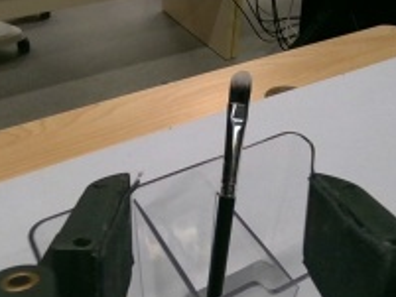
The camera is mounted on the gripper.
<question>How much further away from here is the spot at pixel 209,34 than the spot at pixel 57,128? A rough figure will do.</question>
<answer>1.43 meters.</answer>
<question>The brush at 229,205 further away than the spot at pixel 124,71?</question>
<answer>Nope.</answer>
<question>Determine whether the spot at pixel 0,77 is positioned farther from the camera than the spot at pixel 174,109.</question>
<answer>Yep.</answer>
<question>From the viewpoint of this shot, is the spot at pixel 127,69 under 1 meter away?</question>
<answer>Nope.</answer>
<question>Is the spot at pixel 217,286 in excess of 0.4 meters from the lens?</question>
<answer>Nope.</answer>
